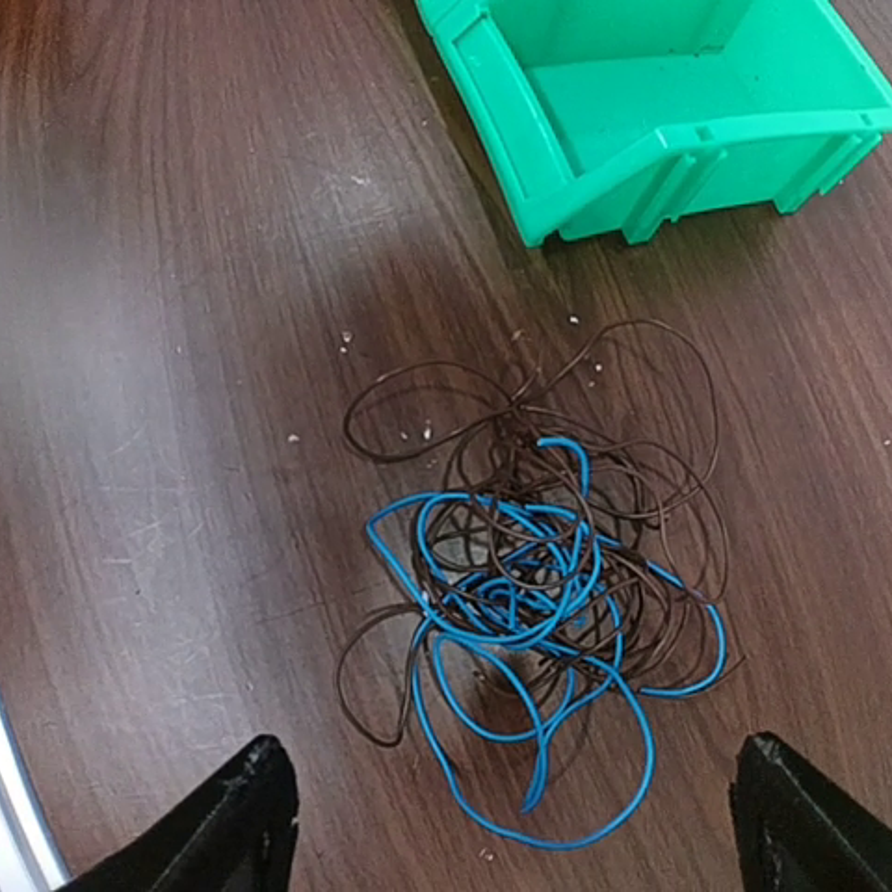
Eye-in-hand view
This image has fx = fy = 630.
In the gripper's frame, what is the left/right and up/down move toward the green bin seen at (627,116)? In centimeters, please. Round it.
The gripper should go 6 centimeters to the right and 12 centimeters up.

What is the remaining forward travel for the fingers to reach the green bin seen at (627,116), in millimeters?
About 256 millimeters, forward only.

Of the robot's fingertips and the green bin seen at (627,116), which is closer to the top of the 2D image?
The green bin seen at (627,116) is nearer the top of the 2D image than the robot's fingertips.

